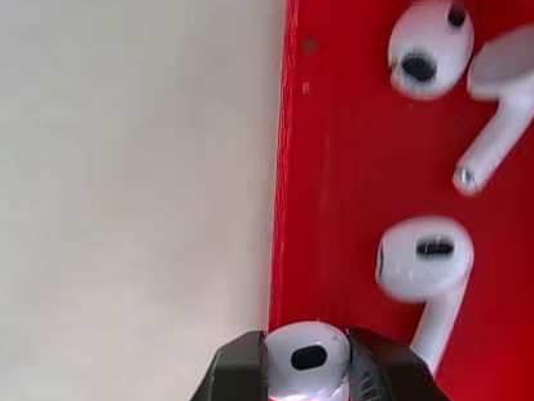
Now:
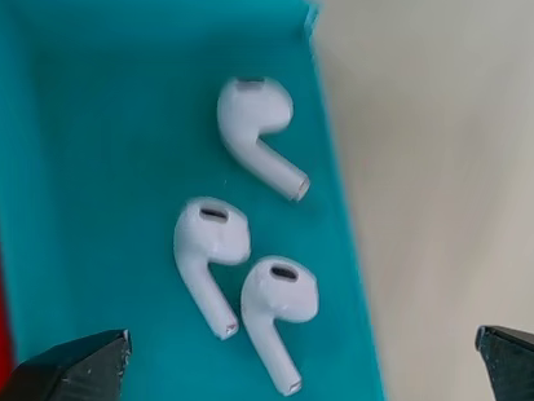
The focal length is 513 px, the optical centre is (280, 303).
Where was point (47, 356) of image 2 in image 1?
on the gripper
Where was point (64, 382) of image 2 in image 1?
on the gripper
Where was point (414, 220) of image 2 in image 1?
out of view
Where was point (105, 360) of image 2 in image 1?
on the gripper
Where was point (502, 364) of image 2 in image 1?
on the gripper
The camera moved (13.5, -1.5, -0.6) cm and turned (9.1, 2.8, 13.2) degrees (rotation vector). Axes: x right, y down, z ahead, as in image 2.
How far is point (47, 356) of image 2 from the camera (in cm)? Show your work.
Same point in image 1: it moves with the camera, so can't triangulate
Estimated depth ≈ 7.8 cm
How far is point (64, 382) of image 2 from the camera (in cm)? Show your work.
Same point in image 1: it moves with the camera, so can't triangulate
Estimated depth ≈ 7.0 cm
